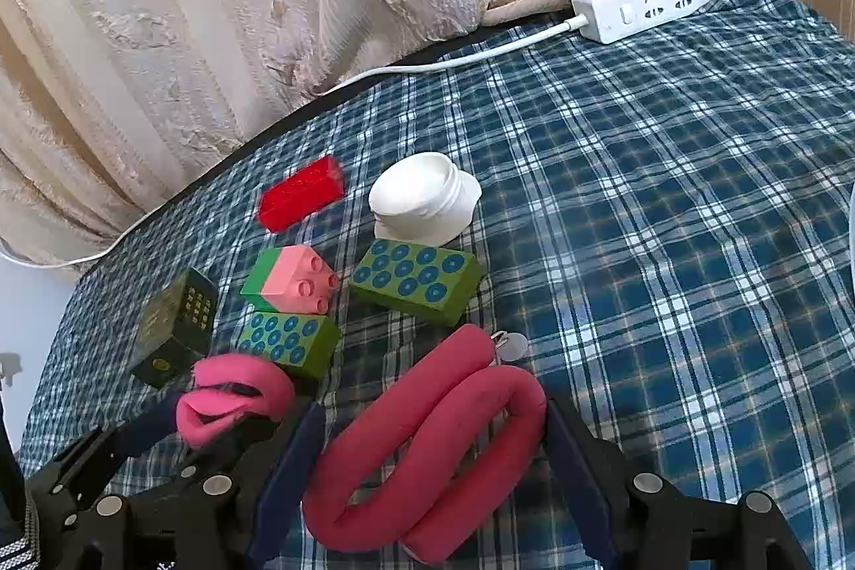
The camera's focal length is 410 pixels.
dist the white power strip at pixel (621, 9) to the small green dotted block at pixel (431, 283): 11.0 inches
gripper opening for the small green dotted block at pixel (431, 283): 1.3 inches
